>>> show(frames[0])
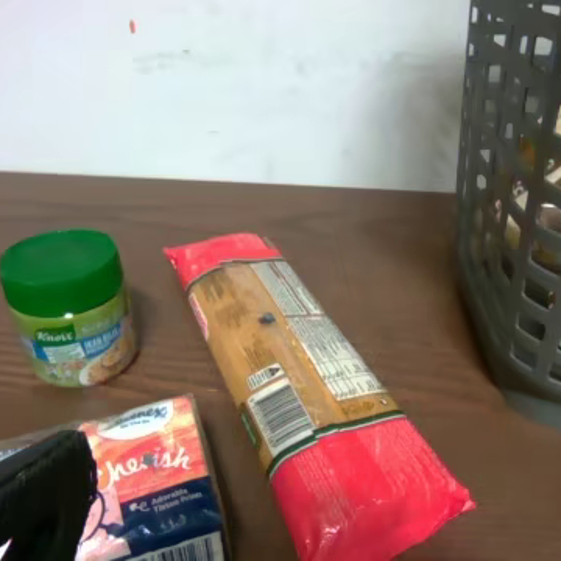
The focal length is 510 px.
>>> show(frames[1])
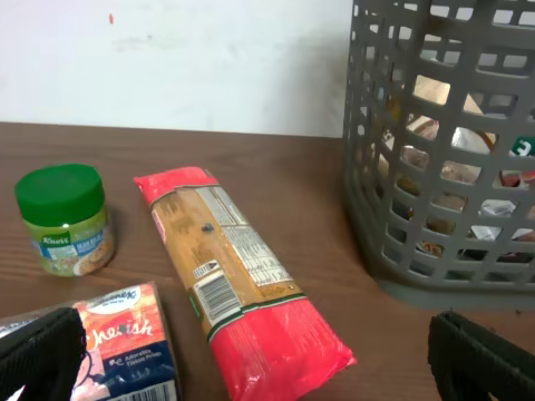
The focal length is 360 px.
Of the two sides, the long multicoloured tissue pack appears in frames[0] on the left.
